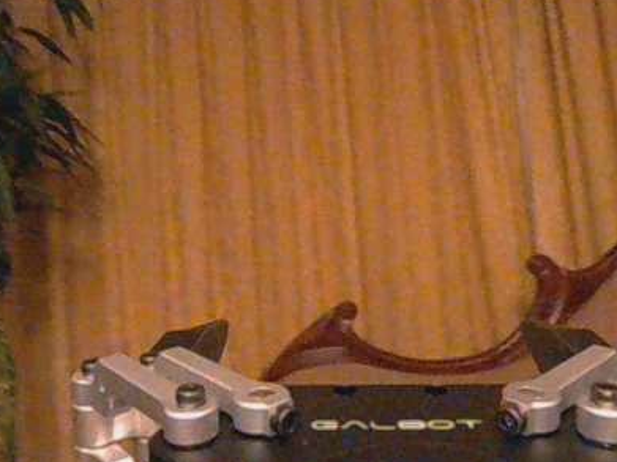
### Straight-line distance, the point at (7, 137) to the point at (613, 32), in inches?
It comes to 81.2 inches.

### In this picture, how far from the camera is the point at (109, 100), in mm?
Around 2288 millimetres.

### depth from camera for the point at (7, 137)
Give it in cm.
It's about 162.0 centimetres away.

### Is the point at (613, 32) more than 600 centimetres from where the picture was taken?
no

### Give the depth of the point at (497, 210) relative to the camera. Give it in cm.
The point at (497, 210) sits about 220.0 centimetres away.

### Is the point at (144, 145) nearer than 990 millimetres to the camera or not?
no

